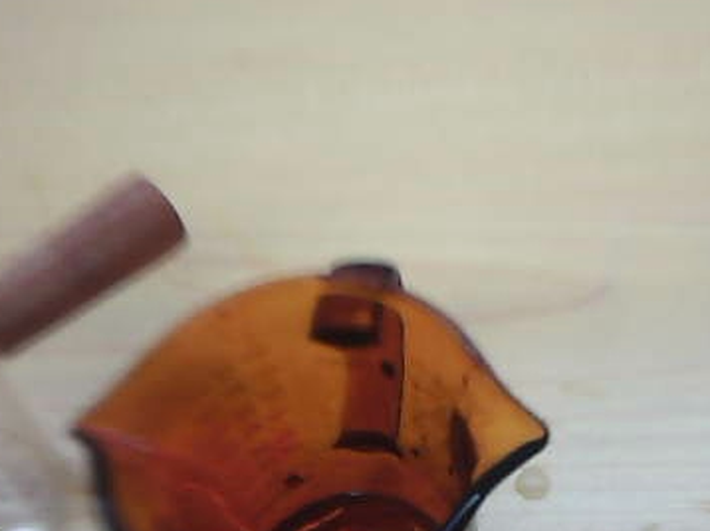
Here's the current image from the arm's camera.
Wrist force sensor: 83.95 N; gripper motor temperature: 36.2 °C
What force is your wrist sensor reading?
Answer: 83.95 N
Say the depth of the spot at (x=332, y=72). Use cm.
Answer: 28.9 cm
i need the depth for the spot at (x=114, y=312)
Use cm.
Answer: 23.4 cm
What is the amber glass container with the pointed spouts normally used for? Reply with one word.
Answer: Pouring
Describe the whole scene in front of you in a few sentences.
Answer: A see-through orange-brown glass vessel with a spout on each side sits at the bottom of the view, on a light wood-grain surface. A dull reddish-brown cylinder pokes in from the left edge. The upper part of the view is just the empty surface, and the picture is somewhat blurred.
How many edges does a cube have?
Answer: A cube has twelve edges.
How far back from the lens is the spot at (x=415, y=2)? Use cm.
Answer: 31.0 cm
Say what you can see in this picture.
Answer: An amber glass vessel with two pointed lips stands on a pale wooden surface, with a blurry reddish-brown rod at the left.
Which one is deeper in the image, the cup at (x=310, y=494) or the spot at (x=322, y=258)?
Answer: the spot at (x=322, y=258)
